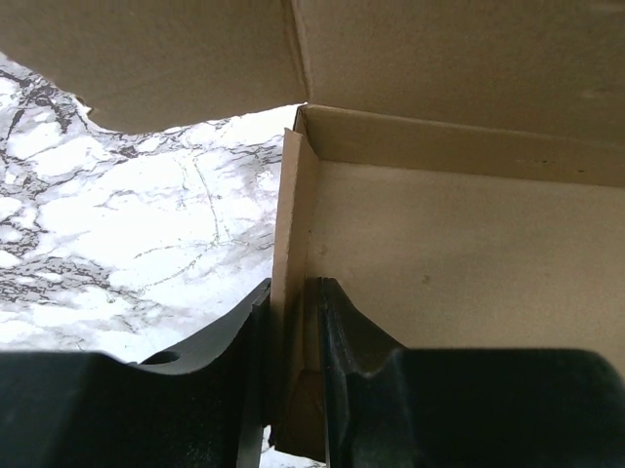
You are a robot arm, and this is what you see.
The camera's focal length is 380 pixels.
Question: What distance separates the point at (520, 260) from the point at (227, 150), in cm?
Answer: 12.9 centimetres

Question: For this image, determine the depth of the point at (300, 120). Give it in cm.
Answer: 11.0 centimetres

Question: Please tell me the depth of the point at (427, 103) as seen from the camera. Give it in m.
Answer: 0.096 metres

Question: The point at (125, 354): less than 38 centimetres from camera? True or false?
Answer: True

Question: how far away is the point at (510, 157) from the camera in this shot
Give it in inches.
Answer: 5.0 inches

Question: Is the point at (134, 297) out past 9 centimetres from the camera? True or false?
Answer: True

